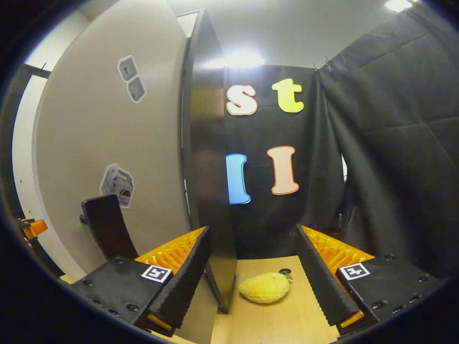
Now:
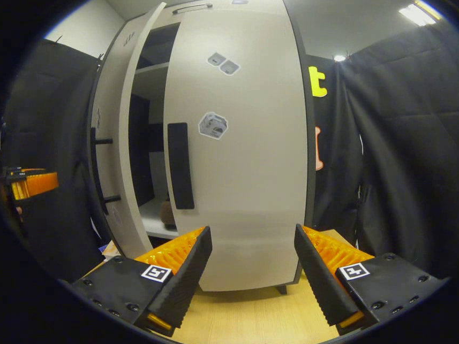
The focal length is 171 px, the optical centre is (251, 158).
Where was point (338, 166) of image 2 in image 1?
[318, 188]
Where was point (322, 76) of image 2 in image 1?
[298, 88]
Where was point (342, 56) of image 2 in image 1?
[322, 63]
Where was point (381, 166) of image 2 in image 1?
[363, 188]
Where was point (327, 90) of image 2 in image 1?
[304, 104]
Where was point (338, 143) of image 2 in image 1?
[317, 164]
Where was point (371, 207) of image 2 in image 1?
[354, 234]
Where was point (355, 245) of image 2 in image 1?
hidden
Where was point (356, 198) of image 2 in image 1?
[337, 222]
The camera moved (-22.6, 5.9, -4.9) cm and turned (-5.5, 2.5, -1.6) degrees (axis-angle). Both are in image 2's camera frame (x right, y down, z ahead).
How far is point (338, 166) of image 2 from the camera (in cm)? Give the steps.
Same point in image 1: (318, 188)
Lens distortion: too large to triangulate
Estimated depth ≈ 100.6 cm
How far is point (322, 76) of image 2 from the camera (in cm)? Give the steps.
Same point in image 1: (298, 88)
Lens distortion: too large to triangulate
Estimated depth ≈ 102.3 cm
